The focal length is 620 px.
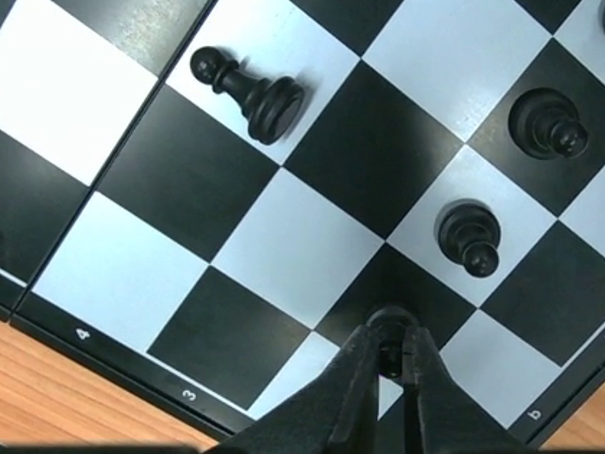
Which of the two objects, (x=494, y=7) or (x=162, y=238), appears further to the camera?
(x=162, y=238)

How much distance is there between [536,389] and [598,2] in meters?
0.10

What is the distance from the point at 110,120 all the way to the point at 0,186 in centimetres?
3.2

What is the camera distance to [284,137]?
0.15m

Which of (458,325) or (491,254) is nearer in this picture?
(491,254)

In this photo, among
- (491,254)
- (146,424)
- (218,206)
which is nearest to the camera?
(491,254)

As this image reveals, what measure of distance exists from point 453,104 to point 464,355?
0.07 meters

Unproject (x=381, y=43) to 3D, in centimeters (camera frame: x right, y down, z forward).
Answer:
(1.8, -4.1, 14.2)

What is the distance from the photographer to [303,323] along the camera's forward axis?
166mm

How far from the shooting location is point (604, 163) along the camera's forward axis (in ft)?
0.48

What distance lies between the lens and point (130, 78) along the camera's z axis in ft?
0.49

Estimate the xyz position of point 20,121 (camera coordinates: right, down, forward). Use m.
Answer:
(-0.062, -0.024, 0.156)

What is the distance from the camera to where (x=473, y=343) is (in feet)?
0.54

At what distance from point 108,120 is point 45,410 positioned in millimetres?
98

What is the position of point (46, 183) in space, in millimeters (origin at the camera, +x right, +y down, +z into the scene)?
(-59, -10, 160)

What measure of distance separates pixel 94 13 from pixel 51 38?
0.01m

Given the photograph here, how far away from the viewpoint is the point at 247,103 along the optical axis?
13.9 centimetres

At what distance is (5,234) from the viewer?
0.17m

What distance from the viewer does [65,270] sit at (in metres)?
0.17

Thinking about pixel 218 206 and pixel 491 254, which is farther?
pixel 218 206

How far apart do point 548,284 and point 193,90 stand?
3.95 inches

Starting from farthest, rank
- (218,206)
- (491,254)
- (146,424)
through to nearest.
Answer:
1. (146,424)
2. (218,206)
3. (491,254)

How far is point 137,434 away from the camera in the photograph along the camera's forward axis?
0.659ft
